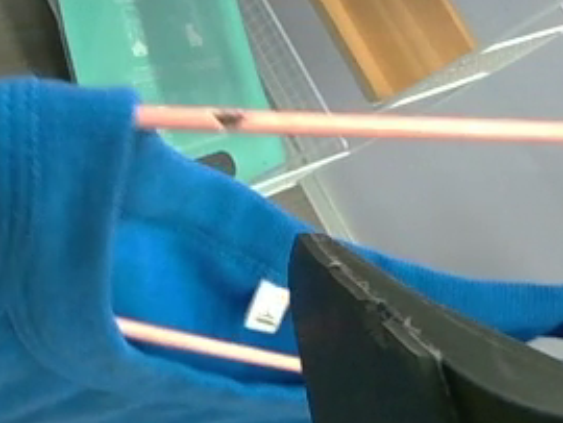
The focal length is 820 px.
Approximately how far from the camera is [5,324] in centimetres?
17.5

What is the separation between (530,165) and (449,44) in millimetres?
228

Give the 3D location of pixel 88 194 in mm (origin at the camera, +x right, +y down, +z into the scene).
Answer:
(-37, -3, 154)

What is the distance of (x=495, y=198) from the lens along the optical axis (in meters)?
0.90

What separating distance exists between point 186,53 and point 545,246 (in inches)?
16.21

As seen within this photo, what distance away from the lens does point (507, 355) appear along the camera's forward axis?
0.311 feet

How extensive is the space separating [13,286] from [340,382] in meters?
0.08

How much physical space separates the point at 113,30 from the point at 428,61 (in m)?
0.27

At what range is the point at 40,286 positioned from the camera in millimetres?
166

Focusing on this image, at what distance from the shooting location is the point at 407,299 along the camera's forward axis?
114 mm

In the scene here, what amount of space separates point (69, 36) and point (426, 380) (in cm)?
61.9

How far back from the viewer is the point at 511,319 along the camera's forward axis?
0.28m

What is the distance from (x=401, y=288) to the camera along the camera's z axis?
12.0 cm

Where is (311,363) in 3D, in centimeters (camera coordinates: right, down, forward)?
(0.4, 2.4, 13.7)

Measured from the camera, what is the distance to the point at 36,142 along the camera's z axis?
14.5 cm

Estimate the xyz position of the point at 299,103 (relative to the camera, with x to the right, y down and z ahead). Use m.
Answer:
(0.017, -0.118, 0.897)

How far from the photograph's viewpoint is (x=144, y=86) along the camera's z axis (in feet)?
2.38
